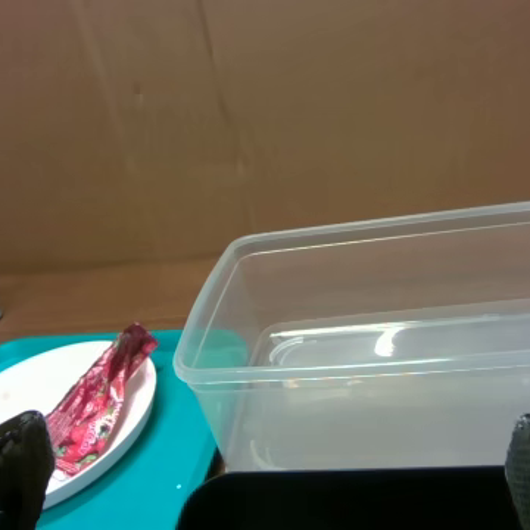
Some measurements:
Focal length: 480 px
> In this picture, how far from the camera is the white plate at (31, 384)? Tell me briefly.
About 17.2 inches from the camera.
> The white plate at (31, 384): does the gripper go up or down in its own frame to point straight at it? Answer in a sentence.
It's down.
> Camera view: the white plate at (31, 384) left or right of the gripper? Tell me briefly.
My answer: left.
